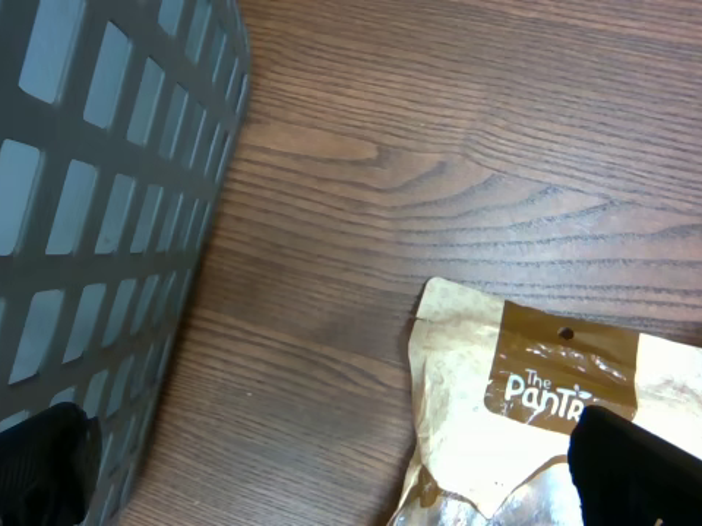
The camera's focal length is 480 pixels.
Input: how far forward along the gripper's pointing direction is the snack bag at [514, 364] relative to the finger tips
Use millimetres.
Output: ~124 mm.
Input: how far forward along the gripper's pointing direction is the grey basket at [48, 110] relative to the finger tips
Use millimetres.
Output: ~46 mm.
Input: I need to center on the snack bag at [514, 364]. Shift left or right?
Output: Right.
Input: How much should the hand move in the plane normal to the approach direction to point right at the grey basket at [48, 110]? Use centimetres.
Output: Left by 6.4 cm, up by 5.6 cm.
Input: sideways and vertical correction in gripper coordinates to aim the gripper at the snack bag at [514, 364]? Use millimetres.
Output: Right by 100 mm, down by 80 mm.
